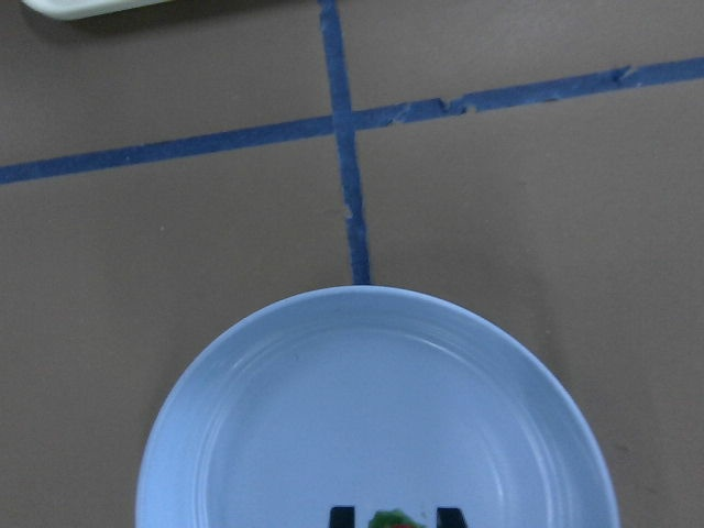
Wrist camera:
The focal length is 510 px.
[INFO] the spot at <640, 452> vs the spot at <12, 373> closest: spot at <640, 452>
[INFO] the spot at <7, 496> → the spot at <277, 245> length (cm): 19.2
[INFO] the spot at <11, 41> ↔ the spot at <12, 373> distance (cm): 17.9
